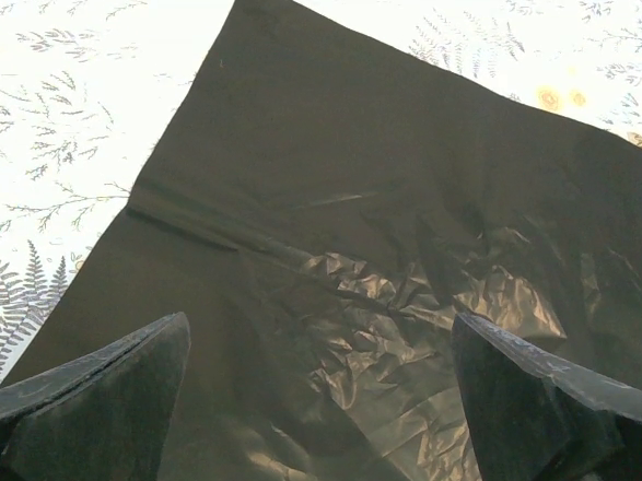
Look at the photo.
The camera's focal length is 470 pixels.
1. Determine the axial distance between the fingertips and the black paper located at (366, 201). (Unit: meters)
0.237 meters
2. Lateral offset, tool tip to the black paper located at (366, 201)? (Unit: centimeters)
3.9 centimeters right
